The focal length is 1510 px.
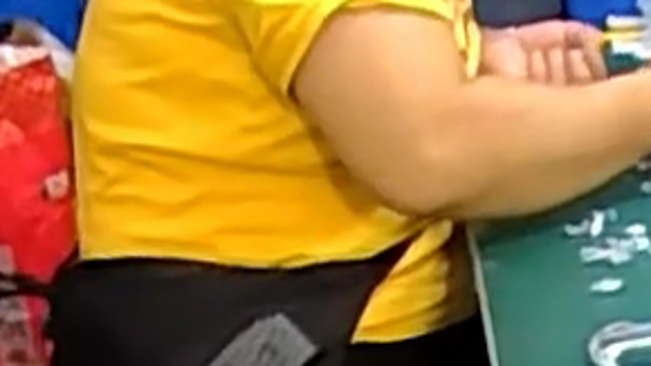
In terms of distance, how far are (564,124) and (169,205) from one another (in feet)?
0.912

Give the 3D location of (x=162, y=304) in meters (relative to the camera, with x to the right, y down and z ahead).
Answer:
(-0.109, 0.082, 1.025)

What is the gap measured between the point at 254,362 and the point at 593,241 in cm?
24.5

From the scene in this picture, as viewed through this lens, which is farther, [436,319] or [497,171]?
[436,319]

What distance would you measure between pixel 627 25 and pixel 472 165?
559mm

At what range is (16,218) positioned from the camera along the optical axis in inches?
77.81

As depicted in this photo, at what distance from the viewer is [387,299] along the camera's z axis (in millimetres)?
1088

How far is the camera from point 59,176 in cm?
202.1

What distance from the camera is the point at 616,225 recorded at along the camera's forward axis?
0.951 metres

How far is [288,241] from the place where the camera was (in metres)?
1.039

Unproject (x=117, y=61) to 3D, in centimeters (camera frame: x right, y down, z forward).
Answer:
(-14.0, -8.2, 103.7)

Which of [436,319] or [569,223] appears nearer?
[569,223]

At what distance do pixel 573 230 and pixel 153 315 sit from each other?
0.941ft

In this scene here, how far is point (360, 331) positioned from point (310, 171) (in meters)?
0.130

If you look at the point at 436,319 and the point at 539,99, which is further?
the point at 436,319

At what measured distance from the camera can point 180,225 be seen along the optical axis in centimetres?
104.2

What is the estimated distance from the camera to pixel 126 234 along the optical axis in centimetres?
106.1

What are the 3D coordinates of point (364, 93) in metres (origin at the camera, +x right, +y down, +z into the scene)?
(0.025, -0.056, 0.944)

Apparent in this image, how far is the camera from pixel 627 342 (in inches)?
29.74

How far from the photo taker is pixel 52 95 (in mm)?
1998

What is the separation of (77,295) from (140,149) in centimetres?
11.3
